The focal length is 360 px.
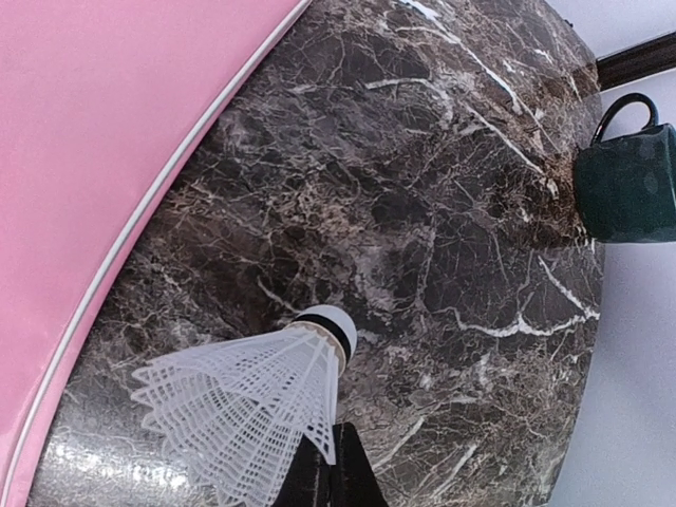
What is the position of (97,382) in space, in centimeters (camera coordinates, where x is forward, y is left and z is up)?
(11.3, 8.8, -4.9)

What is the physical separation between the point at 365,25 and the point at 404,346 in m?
0.166

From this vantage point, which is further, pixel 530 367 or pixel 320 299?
pixel 530 367

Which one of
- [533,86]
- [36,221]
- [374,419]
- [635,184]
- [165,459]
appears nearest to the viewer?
[36,221]

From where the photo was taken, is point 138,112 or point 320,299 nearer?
point 138,112

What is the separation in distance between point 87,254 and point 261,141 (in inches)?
3.19

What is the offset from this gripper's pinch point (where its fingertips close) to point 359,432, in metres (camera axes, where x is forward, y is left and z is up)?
(0.062, -0.014, -0.032)

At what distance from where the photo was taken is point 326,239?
15.2 cm

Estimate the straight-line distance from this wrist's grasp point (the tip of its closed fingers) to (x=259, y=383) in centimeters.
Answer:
3.7

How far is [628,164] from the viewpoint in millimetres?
192

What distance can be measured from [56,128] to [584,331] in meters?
0.356

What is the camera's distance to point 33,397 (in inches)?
3.71

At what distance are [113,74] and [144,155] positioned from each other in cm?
3.7

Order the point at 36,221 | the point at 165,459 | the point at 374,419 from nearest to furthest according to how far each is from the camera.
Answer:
1. the point at 36,221
2. the point at 165,459
3. the point at 374,419

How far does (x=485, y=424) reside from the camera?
190 millimetres

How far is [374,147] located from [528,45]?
0.639 ft

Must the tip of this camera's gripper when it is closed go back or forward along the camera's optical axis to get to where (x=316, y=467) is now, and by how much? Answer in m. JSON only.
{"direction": "back", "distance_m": 0.023}

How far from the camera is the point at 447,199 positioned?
180 mm

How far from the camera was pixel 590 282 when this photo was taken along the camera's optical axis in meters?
0.245

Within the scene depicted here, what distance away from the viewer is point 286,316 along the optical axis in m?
0.144

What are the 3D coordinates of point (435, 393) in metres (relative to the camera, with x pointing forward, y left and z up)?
(0.174, -0.056, -0.072)

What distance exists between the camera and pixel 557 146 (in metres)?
0.231

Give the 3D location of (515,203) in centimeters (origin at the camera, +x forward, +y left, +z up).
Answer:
(20.4, -11.7, 3.2)

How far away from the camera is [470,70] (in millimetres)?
195

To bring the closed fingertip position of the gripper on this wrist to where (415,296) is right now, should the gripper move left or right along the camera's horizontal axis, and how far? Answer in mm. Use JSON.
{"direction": "right", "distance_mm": 42}

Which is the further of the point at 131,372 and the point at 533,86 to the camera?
the point at 533,86

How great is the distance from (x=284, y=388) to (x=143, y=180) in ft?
0.287
